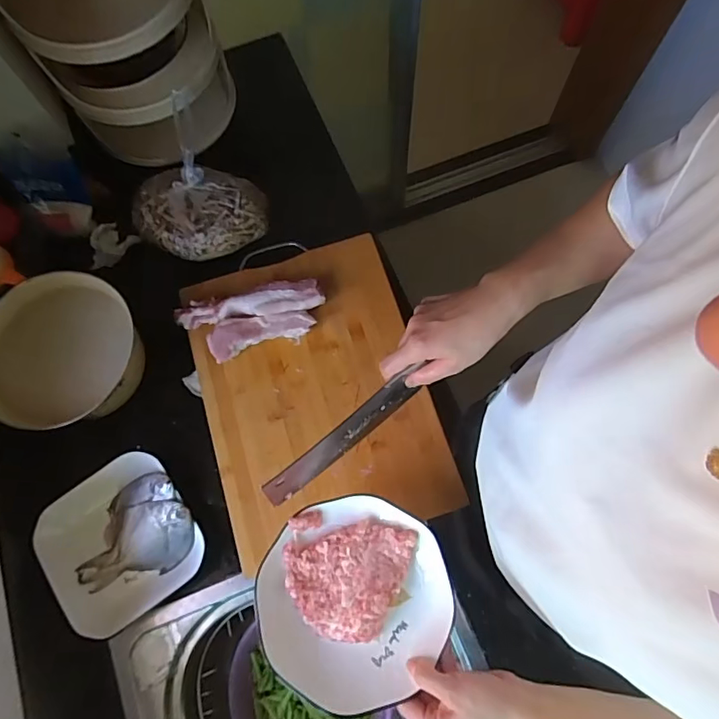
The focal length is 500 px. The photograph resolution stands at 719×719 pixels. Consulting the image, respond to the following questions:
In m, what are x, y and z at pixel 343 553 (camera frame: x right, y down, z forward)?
(-0.016, 0.203, 0.521)

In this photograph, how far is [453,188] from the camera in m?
1.823

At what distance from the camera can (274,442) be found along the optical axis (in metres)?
0.638

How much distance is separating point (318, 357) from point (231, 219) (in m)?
0.239

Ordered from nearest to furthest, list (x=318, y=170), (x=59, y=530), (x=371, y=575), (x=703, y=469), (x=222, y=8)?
(x=703, y=469), (x=371, y=575), (x=59, y=530), (x=222, y=8), (x=318, y=170)

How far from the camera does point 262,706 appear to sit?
0.648m

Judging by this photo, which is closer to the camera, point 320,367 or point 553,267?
point 553,267

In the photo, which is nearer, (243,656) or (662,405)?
(662,405)

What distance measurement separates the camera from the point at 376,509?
545mm

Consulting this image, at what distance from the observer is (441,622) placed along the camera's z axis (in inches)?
19.69

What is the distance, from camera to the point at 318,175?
4.054 ft

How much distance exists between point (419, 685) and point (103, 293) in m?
0.581

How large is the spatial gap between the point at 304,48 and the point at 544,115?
1.312 metres

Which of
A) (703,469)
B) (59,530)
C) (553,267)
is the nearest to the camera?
(703,469)

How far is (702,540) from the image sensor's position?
26.1 cm

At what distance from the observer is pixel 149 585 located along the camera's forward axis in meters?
0.617

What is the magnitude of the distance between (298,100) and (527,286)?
82.7cm

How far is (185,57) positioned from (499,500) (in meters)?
0.718

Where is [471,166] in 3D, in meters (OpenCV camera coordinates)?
(0.411, -0.707, 1.829)

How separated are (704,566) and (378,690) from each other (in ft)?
1.106

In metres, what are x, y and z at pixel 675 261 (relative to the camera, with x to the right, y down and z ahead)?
(0.180, -0.056, 0.285)

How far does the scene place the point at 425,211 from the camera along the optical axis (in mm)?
1788

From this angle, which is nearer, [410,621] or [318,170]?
[410,621]
